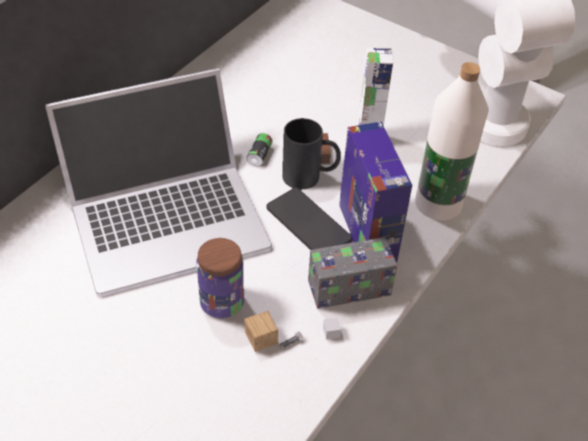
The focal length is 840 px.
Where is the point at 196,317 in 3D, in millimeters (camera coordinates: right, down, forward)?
(-159, 157, 1365)

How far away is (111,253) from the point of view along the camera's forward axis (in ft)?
4.696

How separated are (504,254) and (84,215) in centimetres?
145.6

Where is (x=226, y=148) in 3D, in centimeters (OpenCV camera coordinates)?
(-12.5, -13.3, 155.7)

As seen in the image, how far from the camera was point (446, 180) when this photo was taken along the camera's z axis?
1.447 metres

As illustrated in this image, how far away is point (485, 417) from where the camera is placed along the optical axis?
7.114 feet

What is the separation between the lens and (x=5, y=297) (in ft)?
4.521

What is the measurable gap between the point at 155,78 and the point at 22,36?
39.5 centimetres

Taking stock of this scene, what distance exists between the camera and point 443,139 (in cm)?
138.6

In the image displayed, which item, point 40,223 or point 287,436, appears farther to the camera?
point 40,223

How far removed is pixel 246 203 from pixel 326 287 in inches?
10.28

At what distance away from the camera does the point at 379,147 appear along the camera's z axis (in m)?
1.361

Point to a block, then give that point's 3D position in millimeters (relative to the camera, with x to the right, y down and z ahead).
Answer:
[332, 328], at (60, 171, 1331)

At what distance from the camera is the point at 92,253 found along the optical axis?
143.0cm

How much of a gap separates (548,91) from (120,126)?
89.9cm

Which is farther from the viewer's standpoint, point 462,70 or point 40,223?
point 40,223

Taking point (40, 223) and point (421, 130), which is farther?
point (421, 130)

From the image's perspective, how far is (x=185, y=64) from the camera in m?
1.785
